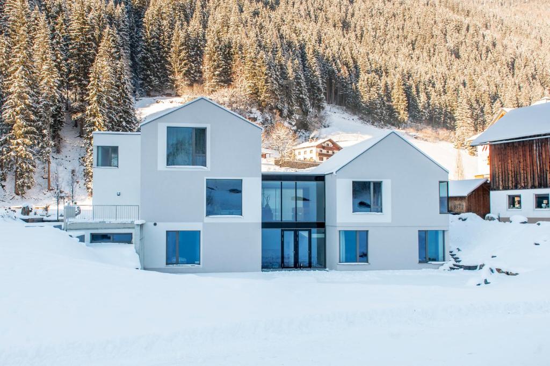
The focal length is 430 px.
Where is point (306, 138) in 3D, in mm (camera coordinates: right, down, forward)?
(4905, -6843, 66375)

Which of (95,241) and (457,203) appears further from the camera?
(457,203)

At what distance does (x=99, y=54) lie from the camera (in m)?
48.1

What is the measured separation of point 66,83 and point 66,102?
2.40m

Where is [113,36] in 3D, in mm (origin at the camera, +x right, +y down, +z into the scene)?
(-19525, -17673, 52312)

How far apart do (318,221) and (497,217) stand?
11509 millimetres

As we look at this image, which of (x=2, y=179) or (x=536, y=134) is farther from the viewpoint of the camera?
(x=2, y=179)

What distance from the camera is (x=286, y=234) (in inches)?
818

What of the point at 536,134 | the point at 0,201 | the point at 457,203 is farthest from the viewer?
the point at 0,201

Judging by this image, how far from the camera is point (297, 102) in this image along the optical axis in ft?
222

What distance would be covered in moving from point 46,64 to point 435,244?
38.4 metres

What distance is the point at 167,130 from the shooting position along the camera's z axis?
19062 mm

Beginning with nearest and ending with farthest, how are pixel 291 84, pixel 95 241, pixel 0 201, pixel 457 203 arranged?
pixel 95 241 → pixel 457 203 → pixel 0 201 → pixel 291 84

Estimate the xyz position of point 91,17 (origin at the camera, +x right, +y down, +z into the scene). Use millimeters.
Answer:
(-22692, -20466, 53500)

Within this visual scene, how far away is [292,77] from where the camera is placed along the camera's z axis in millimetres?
67938

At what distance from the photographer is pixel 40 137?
3762 centimetres

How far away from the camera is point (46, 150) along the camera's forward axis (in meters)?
38.0

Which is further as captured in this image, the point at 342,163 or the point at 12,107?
the point at 12,107

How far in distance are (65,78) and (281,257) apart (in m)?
36.8

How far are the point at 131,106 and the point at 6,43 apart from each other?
14035 mm

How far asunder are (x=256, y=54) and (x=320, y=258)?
4900cm

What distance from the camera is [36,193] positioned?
37688 millimetres

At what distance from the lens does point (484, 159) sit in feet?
138
